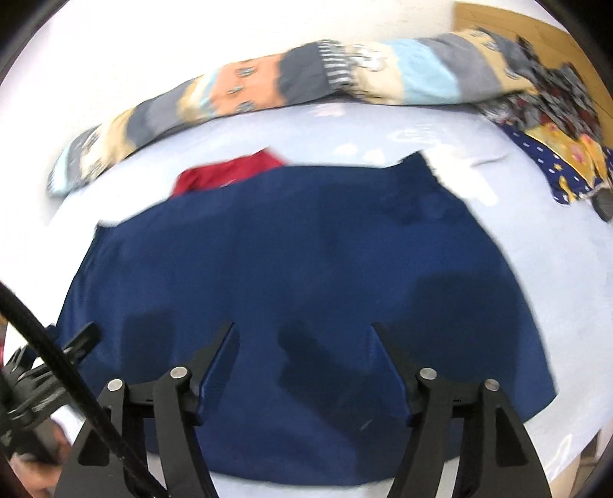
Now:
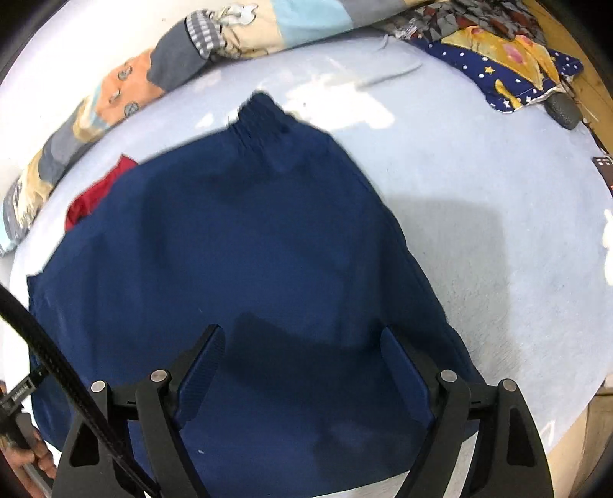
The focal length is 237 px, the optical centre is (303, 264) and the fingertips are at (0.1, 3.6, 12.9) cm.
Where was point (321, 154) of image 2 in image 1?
[457, 215]
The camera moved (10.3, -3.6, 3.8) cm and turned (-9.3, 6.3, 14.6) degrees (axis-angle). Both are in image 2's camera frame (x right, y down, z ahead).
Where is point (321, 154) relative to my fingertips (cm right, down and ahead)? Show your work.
Same point in image 1: (457, 215)
Lens distortion: too large to triangulate
Depth ≈ 15.8 cm
Right of the camera ≈ 1.3 cm
Down from the camera ≈ -8.0 cm
Offset = (right, down, depth) - fingertips = (1.3, -8.0, 15.8) - (0.1, 3.6, 12.9) = (1.2, -11.6, 2.9) cm
Is that point where the fingertips would close? no
